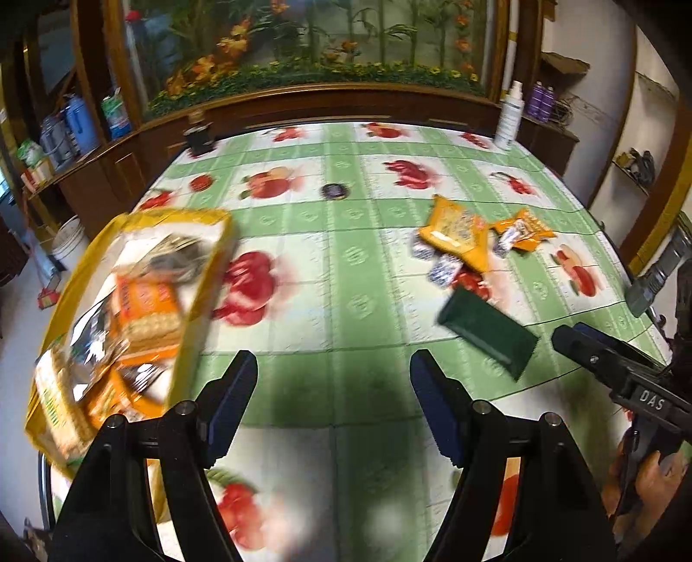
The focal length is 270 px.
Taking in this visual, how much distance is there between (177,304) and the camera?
216mm

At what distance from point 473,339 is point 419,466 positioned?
106 mm

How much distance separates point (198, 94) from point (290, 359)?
127.6cm

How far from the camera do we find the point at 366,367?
189mm

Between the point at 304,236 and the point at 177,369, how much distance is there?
18.1 cm

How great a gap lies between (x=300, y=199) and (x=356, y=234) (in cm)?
9.4

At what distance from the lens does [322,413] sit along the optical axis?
0.169m

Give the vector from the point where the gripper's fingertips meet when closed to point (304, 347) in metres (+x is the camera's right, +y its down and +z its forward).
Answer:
(-0.022, 0.015, 0.070)

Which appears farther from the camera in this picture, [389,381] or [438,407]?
[389,381]

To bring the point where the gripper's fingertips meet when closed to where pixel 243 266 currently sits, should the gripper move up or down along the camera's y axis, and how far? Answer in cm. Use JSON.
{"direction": "up", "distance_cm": 5.1}

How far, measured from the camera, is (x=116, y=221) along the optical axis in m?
0.248

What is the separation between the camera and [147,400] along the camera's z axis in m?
0.153

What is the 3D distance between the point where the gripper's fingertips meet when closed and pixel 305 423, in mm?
73

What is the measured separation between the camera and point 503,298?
8.67 inches

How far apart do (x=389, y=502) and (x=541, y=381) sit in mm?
158

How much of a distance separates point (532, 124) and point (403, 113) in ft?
2.267

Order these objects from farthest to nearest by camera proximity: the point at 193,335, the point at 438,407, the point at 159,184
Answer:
the point at 159,184, the point at 193,335, the point at 438,407

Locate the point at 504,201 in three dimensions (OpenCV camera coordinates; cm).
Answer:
(25.3, -12.1, 32.1)

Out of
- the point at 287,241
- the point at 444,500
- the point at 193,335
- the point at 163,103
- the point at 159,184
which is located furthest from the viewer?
the point at 163,103

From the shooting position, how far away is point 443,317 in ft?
0.670

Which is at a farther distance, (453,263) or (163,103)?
(163,103)

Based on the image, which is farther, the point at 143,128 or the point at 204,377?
the point at 143,128

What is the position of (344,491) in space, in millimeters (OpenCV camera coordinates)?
(7, 134, 134)

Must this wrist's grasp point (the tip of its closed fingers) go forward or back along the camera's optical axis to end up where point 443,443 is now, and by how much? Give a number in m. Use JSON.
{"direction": "back", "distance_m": 0.062}

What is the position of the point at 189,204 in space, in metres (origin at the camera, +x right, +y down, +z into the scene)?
(-0.208, -0.115, 0.334)

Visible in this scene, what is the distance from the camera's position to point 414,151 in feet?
1.353

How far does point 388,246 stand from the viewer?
26.5 centimetres
